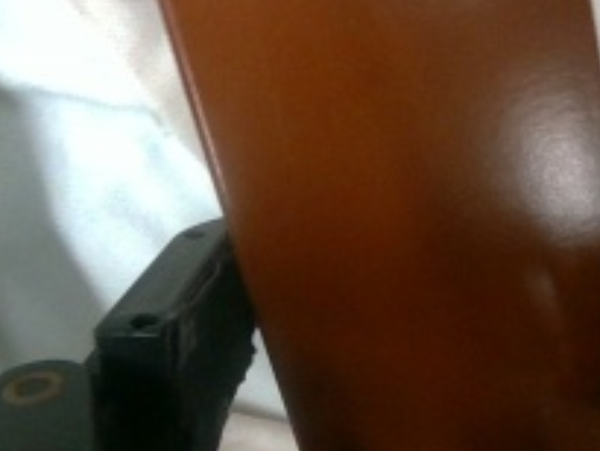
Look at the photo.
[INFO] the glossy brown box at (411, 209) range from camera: 74 mm
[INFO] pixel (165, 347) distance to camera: 71 mm
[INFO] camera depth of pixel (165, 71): 119 mm
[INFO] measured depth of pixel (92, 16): 118 mm
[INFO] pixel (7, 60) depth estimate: 132 mm
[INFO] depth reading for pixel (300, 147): 73 mm
